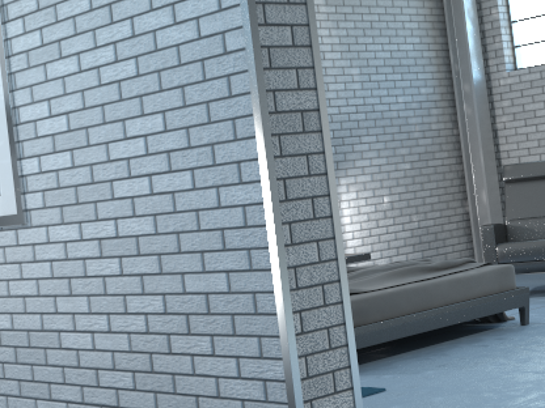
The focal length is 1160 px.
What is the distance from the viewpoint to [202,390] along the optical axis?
405 centimetres

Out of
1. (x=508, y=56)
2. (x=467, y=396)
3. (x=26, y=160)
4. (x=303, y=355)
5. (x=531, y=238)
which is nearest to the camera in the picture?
(x=303, y=355)

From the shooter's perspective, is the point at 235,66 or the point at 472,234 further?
the point at 472,234

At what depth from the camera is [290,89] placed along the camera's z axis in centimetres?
382

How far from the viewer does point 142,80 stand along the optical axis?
4.14 m

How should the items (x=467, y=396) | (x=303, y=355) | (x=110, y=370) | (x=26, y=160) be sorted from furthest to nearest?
(x=467, y=396) > (x=26, y=160) > (x=110, y=370) > (x=303, y=355)

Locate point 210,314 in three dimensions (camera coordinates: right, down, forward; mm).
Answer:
(-215, 379, 3988)

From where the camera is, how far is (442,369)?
6713 mm

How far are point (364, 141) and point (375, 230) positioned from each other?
32.7 inches

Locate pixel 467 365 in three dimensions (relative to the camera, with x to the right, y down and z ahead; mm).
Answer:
(1097, 917, 6760)

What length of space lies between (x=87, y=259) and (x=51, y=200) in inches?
12.4

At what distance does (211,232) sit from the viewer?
3.94m

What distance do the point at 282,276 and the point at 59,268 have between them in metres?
1.26

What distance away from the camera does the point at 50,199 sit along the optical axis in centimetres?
463

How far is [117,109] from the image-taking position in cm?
426

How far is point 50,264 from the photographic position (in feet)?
15.3

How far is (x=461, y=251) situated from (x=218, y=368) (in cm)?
806

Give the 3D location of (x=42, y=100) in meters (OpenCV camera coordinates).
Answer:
(-0.92, -0.42, 4.60)

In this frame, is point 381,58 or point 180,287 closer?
point 180,287

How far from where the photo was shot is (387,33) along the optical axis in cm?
1123

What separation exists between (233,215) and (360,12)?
7.44 meters

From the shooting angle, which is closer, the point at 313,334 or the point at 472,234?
the point at 313,334

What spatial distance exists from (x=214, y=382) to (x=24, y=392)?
125 cm
